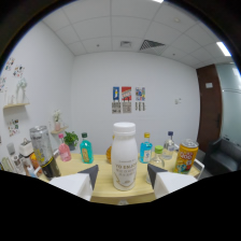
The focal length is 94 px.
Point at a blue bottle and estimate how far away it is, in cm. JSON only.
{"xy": [86, 148], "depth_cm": 26.4}
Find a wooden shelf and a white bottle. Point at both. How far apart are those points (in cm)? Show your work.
Wooden shelf: at (102, 163), depth ≈ 27.6 cm
White bottle: at (124, 156), depth ≈ 15.2 cm
Offset in the image plane ≈ 10.0 cm
Depth offset = 27.6 - 15.2 = 12.4 cm
Straight-line distance = √(offset in the image plane² + depth offset²) = √(10.0² + 12.4²) = 15.9 cm
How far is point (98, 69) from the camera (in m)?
1.815
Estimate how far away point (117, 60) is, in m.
1.806
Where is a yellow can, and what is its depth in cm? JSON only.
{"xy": [185, 156], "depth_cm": 16.9}
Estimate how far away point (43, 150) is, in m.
0.147
